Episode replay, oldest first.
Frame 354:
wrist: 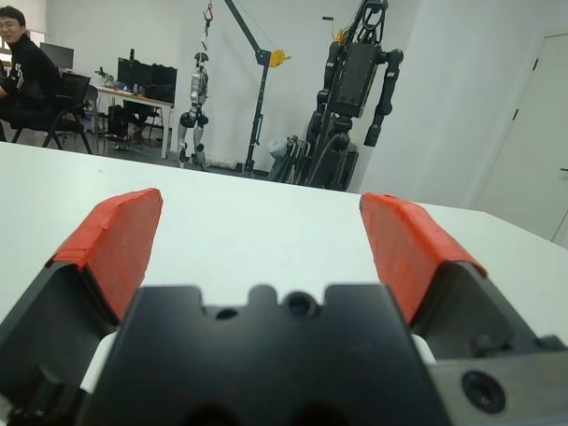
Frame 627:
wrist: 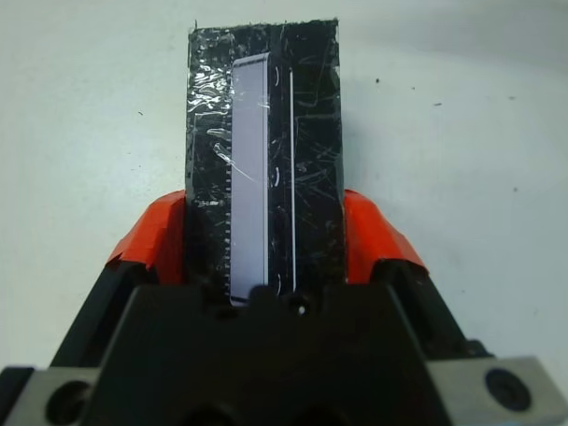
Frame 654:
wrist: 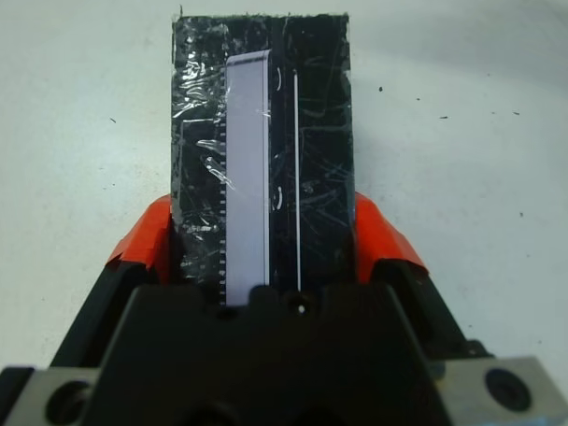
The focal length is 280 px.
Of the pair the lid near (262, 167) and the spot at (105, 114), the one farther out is the spot at (105, 114).
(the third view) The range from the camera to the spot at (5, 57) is 0.4 feet.
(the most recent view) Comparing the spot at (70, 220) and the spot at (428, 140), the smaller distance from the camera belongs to the spot at (70, 220).
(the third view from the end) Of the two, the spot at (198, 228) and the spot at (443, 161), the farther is the spot at (443, 161).
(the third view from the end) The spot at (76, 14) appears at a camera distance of 9.9 feet.
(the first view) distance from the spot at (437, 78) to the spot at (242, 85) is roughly 6.4 feet
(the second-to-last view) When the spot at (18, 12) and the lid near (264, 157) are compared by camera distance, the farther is the spot at (18, 12).
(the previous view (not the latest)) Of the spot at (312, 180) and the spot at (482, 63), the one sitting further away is the spot at (482, 63).
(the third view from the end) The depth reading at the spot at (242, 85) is 10.1 feet.
